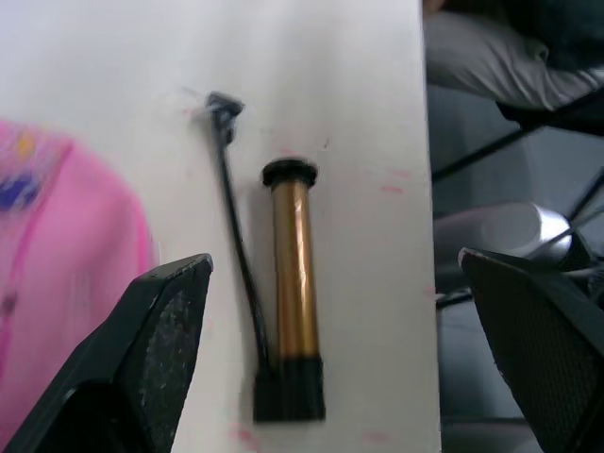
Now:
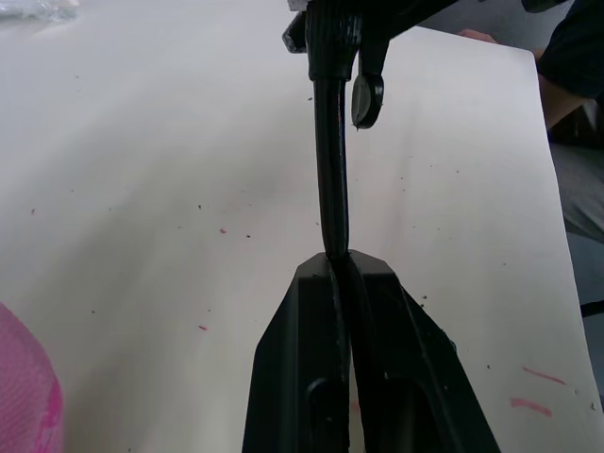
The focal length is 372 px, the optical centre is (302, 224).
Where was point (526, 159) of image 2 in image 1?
[399, 31]
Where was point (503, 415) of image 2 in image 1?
[372, 192]
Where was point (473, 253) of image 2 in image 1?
[357, 104]
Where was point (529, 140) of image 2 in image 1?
[403, 14]
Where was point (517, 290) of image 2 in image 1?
[385, 124]
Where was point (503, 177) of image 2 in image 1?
[381, 47]
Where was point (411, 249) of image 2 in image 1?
[316, 105]
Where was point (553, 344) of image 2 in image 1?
[404, 153]
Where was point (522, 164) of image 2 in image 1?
[396, 35]
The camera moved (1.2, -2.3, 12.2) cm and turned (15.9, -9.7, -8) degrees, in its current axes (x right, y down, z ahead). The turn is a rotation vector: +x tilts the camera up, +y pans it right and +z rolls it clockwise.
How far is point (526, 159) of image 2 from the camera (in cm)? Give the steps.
Same point in image 1: (399, 31)
Lens distortion: small
With the camera's turn undone = (399, 31) rotated by (-15.9, 9.7, 8) degrees = (476, 159)
Disparity in x = 476 − 526 = -50 px
Pixels from centre = 476 − 302 = 174 px
Depth = (focal length × move right − pixels from centre × move ahead) ÷ disparity = (372 × 1.2 − 174 × 12.2) ÷ (-50) = (446.4 − 2122.8) ÷ (-50) = -1676.4 ÷ (-50) = 33.5 cm
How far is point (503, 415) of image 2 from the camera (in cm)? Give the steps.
Same point in image 1: (372, 192)
Lens distortion: small
With the camera's turn undone = (372, 192) rotated by (-15.9, 9.7, 8) degrees = (439, 313)
Disparity in y = 313 − 415 = -102 px
Pixels from centre = 313 − 224 = 89 px
Depth = (focal length × move down − pixels from centre × move ahead) ÷ disparity = (372 × (-2.3) − 89 × 12.2) ÷ (-102) = (-855.6 − 1085.8) ÷ (-102) = -1941.4 ÷ (-102) = 19.0 cm
